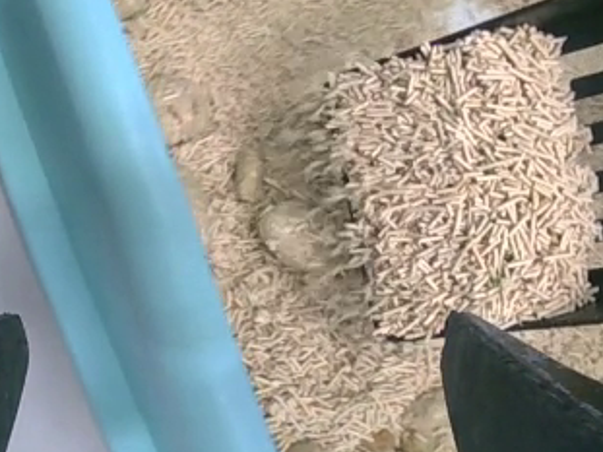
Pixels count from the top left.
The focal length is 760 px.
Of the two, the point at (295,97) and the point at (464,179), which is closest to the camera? The point at (464,179).
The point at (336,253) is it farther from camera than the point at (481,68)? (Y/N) Y.
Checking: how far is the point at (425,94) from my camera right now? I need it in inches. 9.8 inches.
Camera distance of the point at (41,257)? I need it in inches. 8.6 inches.
